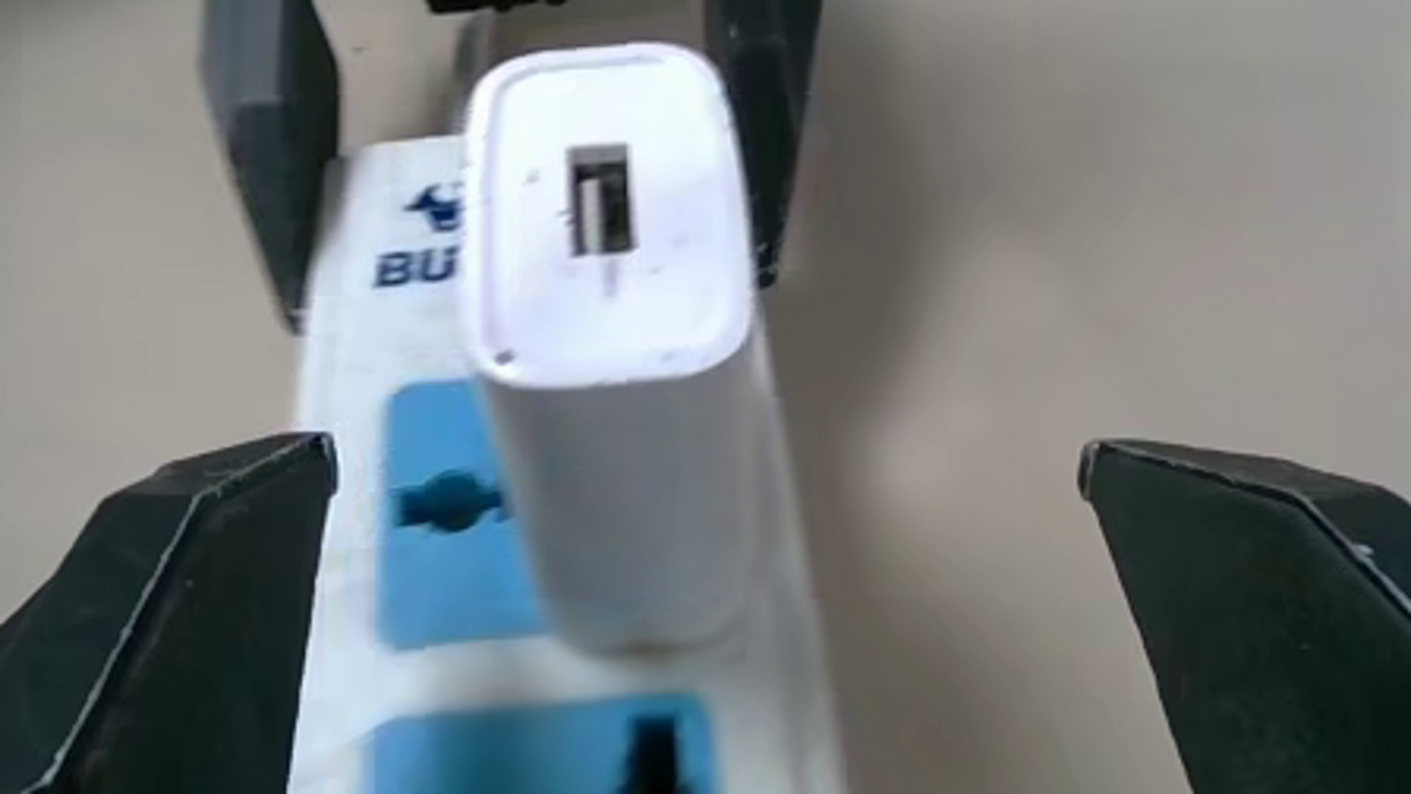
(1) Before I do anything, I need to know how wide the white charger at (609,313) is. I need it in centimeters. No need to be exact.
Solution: about 2cm
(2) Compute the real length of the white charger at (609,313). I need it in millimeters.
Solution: about 58mm
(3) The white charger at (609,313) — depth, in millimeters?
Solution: about 100mm
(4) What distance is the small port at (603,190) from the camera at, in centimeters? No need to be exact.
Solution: about 11cm
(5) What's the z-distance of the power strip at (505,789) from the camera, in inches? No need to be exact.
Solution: about 4in
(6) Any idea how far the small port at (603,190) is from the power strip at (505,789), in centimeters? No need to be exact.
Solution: about 6cm
